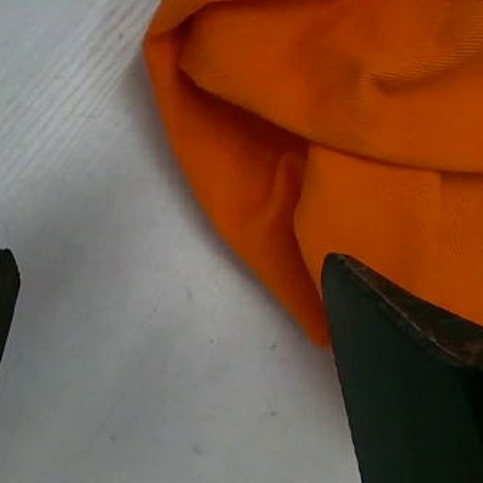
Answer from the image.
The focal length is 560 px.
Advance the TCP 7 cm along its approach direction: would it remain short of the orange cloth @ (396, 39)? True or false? True
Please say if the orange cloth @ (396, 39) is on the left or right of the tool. Right
